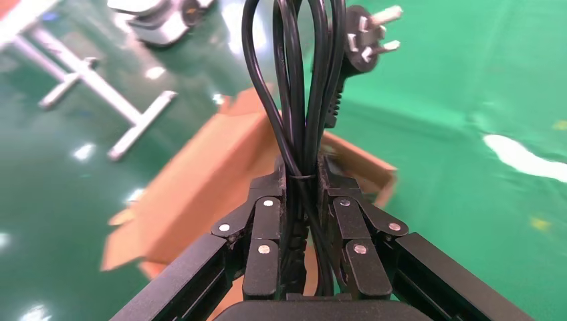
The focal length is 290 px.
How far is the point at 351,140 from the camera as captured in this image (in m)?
0.430

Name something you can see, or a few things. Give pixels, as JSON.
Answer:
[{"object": "power cord", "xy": [297, 87]}]

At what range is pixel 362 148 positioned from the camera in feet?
1.371
